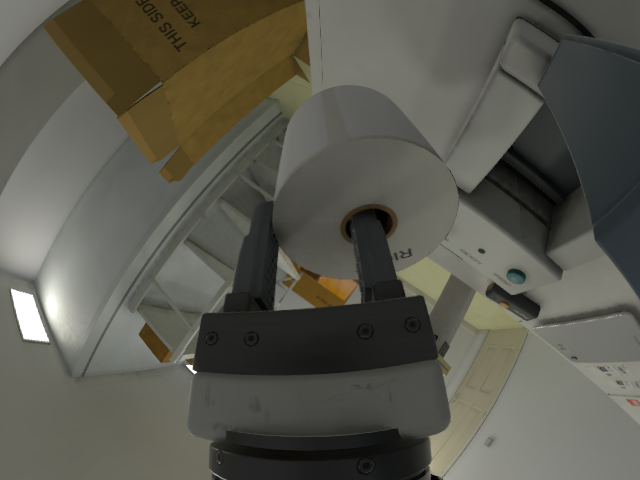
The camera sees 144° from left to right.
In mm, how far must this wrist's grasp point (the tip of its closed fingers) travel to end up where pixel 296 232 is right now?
19

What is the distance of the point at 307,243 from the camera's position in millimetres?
123

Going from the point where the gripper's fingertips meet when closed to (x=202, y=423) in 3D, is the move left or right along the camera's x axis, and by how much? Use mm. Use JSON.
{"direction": "left", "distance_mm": 27}

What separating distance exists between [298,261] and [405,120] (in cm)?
8.9

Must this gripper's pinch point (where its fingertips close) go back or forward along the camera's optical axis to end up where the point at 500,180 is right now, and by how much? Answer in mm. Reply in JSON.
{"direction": "forward", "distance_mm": 63}

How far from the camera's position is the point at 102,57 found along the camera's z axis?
36.7cm

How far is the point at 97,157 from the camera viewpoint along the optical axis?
61.46 inches

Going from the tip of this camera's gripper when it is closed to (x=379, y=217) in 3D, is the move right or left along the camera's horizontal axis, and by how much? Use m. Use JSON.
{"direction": "right", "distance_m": 0.035}

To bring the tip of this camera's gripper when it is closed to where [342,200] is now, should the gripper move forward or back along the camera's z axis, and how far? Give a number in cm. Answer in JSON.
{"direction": "back", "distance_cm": 2.5}

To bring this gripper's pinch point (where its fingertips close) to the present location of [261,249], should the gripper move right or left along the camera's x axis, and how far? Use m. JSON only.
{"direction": "left", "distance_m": 0.020}

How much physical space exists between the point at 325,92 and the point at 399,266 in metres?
0.111

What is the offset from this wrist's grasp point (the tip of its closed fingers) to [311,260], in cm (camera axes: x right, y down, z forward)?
(-0.1, 2.7, 0.4)

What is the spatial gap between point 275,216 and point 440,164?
72 millimetres

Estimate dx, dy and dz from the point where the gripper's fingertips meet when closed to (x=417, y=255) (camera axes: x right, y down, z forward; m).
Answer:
(0.057, 0.025, 0.004)

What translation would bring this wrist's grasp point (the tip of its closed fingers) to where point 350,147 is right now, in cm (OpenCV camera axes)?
(1.5, -1.6, -4.4)

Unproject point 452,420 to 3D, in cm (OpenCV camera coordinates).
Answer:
(152.2, 207.3, 214.0)

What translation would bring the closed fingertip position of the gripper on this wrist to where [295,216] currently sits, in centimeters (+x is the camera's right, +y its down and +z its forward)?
(-0.7, 0.6, -2.0)

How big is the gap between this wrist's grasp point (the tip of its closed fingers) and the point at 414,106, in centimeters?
19.0

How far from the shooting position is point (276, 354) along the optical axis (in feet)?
0.205

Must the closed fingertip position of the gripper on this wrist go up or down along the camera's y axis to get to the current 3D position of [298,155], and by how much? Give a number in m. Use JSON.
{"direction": "up", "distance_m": 0.017}
